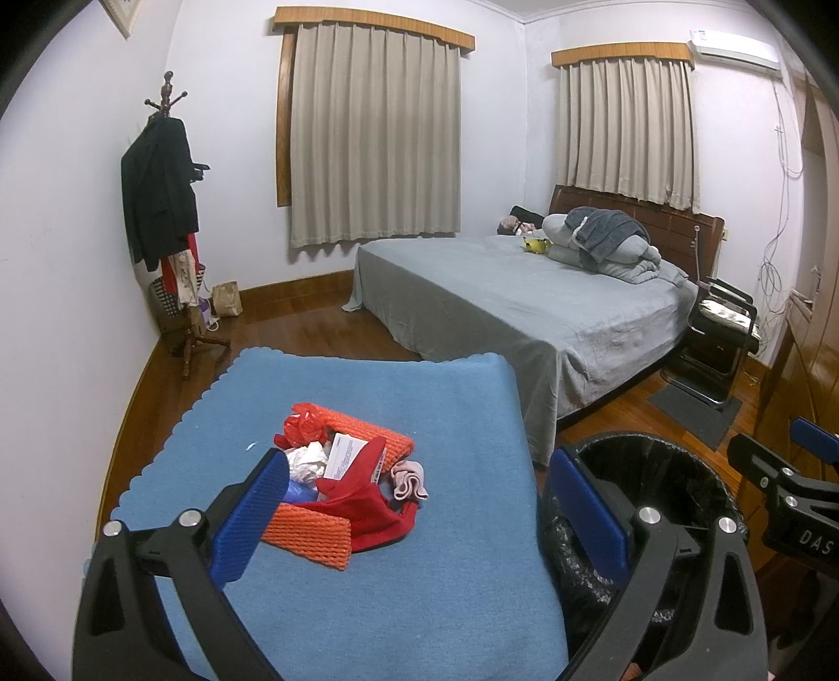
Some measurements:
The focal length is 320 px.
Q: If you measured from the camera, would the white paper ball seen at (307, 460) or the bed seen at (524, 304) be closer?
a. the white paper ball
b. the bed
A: a. the white paper ball
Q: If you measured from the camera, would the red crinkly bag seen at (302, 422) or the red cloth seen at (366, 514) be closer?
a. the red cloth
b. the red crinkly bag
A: a. the red cloth
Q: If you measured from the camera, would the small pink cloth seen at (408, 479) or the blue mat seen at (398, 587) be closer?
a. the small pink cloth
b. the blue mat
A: b. the blue mat
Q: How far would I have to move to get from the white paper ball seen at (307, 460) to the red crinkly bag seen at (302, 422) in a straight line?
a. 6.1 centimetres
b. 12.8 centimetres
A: a. 6.1 centimetres
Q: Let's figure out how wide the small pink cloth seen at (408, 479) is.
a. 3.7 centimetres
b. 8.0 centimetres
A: a. 3.7 centimetres
